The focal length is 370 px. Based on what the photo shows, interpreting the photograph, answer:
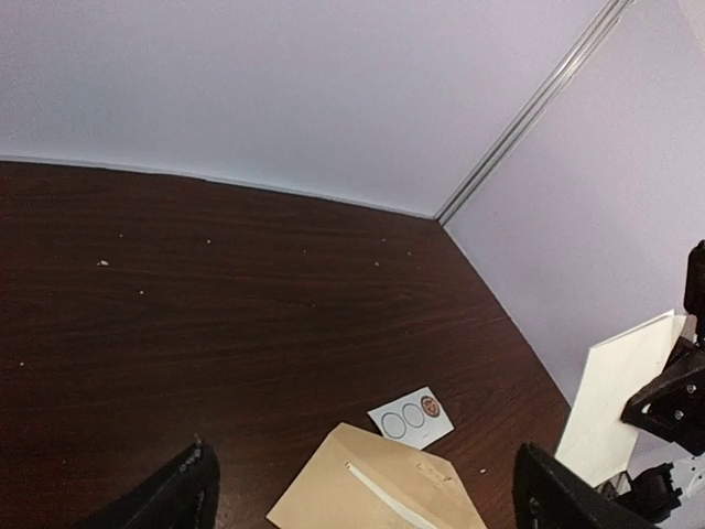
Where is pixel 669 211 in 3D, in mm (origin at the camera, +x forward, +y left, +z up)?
(558, -612, 129)

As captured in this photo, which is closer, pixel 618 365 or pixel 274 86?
pixel 618 365

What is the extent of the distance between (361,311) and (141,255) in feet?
0.958

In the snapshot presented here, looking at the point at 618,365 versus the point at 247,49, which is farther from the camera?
the point at 247,49

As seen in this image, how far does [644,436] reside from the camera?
1.919 ft

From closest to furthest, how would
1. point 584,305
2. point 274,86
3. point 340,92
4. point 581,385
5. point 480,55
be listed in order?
point 581,385, point 274,86, point 340,92, point 480,55, point 584,305

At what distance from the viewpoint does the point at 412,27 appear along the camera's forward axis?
19.66 inches

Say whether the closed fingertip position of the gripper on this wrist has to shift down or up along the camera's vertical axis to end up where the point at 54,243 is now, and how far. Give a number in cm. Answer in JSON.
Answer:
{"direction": "up", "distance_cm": 8.8}

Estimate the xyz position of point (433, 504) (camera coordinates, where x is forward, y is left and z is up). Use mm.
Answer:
(329, -73, -235)

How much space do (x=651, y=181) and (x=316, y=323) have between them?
0.706 metres

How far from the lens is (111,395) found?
24.8cm

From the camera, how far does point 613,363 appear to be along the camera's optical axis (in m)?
0.153

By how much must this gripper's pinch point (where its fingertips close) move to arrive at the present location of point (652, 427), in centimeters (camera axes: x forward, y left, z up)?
(8.5, -18.9, -4.6)

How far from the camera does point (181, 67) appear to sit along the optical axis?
393mm

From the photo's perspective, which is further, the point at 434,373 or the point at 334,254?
the point at 334,254

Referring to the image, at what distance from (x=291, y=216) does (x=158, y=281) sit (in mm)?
265

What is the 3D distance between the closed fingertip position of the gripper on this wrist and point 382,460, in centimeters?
28.0

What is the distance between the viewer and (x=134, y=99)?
0.390m

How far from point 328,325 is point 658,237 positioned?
659 mm

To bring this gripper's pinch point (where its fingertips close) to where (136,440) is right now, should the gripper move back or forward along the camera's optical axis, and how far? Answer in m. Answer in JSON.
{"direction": "forward", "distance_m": 0.144}

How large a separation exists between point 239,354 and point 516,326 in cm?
60.2

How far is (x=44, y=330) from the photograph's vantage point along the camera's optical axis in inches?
9.50

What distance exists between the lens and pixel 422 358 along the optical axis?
0.507 m

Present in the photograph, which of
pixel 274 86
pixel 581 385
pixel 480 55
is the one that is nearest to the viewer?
pixel 581 385

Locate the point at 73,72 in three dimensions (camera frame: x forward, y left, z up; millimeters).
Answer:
(313, 356, 251)

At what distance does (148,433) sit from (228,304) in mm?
172

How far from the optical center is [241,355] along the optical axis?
0.354 metres
